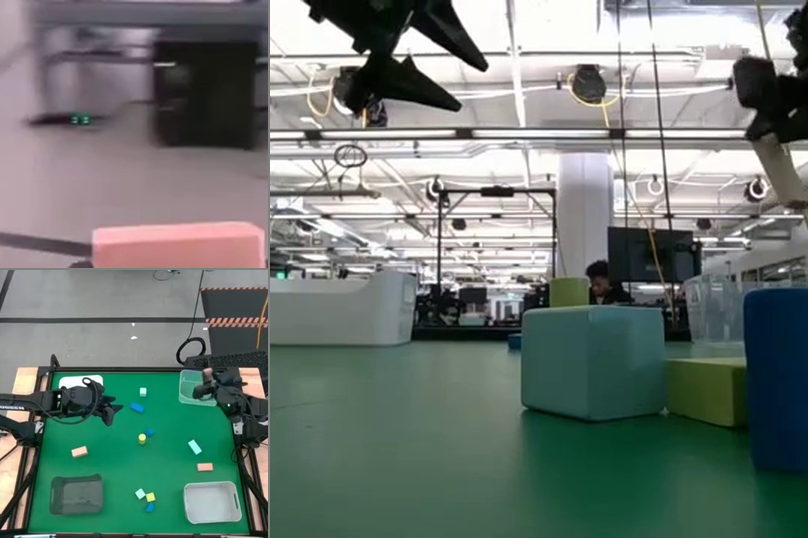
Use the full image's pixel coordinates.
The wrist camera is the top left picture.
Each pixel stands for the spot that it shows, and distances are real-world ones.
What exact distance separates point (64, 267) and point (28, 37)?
2580 mm

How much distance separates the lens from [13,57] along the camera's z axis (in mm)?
3667

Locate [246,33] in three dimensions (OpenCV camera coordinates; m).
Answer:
(0.448, -0.397, 2.301)

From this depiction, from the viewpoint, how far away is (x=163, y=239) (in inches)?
3.57

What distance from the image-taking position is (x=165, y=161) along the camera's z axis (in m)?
2.39

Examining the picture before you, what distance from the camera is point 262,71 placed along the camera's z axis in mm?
2359

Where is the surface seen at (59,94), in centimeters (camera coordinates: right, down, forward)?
(-40.4, -20.8, 302.1)

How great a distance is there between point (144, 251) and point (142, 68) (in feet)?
10.43

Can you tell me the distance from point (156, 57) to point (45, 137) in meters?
0.65

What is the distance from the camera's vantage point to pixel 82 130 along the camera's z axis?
268.4cm

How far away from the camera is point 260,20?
7.627 feet

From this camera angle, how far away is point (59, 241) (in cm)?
189.8

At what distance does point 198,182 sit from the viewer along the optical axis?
224.5 cm

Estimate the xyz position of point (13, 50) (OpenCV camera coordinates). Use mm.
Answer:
(-816, -548, 3774)

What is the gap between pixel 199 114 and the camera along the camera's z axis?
244.9 centimetres

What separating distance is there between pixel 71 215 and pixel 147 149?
1.910 feet
